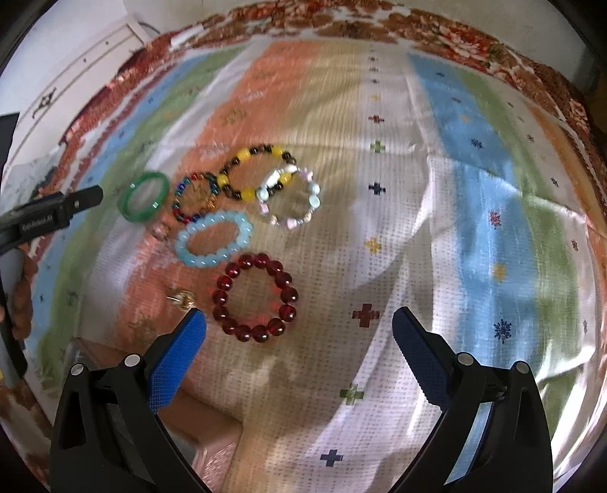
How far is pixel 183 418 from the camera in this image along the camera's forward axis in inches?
4.36

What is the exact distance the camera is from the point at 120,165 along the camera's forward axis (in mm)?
278

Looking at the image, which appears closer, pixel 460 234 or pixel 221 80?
pixel 460 234

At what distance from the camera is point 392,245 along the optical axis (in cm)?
18.6

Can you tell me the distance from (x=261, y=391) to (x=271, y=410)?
17 millimetres

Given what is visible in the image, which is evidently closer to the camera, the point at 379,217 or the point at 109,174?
the point at 379,217

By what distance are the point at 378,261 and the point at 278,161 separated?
146 mm

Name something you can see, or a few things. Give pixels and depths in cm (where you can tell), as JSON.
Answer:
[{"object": "red bead bracelet", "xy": [255, 298]}, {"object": "striped cloth", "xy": [379, 235], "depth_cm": 19.1}]

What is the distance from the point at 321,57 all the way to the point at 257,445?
0.570 metres

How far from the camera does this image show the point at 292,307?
174mm

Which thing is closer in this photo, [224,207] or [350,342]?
[350,342]

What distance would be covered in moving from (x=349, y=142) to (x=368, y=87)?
149 millimetres

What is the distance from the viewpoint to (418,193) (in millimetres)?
201

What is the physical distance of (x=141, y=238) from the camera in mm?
214

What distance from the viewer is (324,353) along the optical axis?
6.13 inches

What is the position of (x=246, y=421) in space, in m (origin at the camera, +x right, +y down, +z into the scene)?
(-0.043, 0.133, 0.139)

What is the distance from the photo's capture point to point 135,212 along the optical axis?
0.230 m

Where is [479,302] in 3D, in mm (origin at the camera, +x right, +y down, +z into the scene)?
(157, 47, 159)
